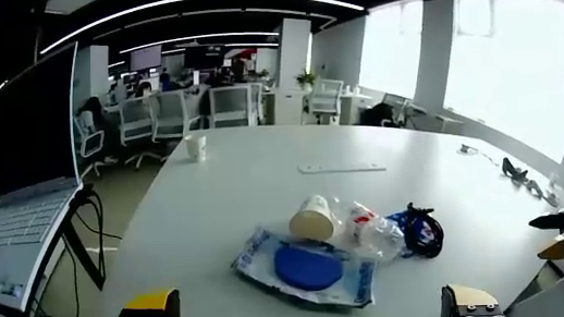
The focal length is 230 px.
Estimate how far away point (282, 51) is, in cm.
490.0
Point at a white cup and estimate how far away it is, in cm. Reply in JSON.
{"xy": [195, 142], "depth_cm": 66.4}
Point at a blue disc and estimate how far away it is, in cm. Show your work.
Pixel: (306, 270)
Edges: (274, 261), (338, 279)
Span in the image = sqrt((338 - 274)**2 + (279 - 261)**2) = 66 px
Physical span ~ 10.1 cm
Depth = focal length * physical span / span in the image = 230 * 10.1 / 66 = 35.2 cm
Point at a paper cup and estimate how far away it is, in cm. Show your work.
Pixel: (310, 223)
Edges: (293, 217), (331, 217)
Span in the image = 331 - 293 = 38 px
Physical span ~ 6.4 cm
Depth = focal length * physical span / span in the image = 230 * 6.4 / 38 = 38.7 cm
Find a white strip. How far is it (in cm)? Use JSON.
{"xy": [320, 0], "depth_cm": 310.4}
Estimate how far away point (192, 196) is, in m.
0.516
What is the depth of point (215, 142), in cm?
87.9
